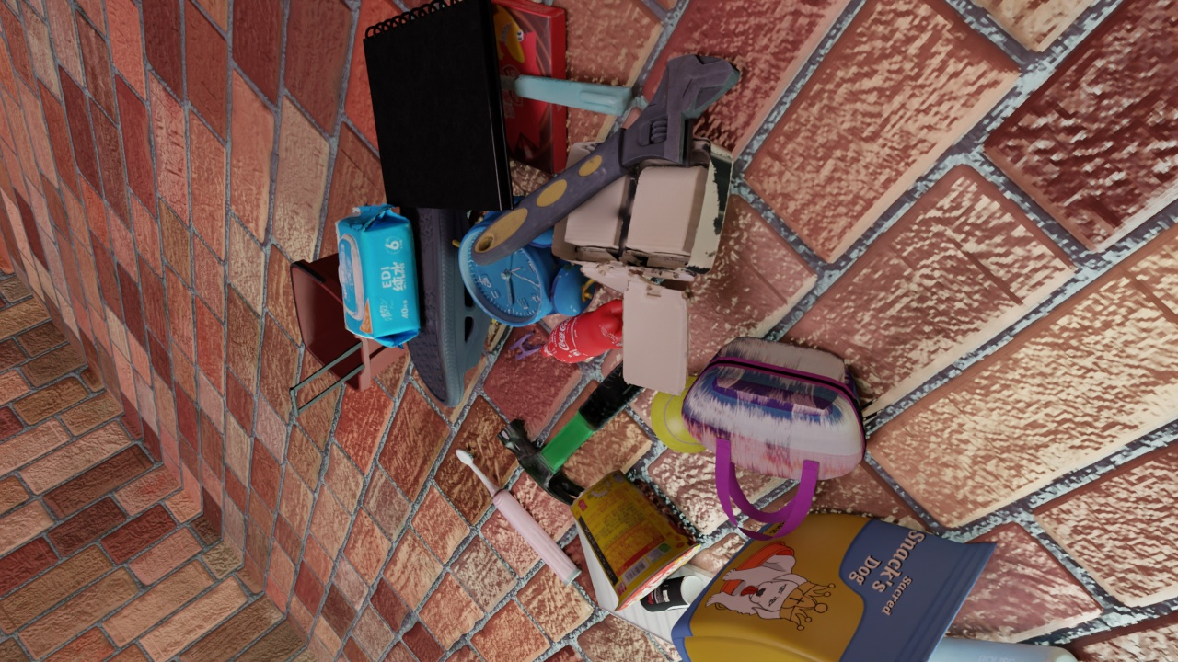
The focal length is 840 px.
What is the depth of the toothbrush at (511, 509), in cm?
107.2
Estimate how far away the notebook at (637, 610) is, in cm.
95.1
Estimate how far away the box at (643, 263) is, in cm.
65.3
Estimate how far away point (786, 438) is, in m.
0.62
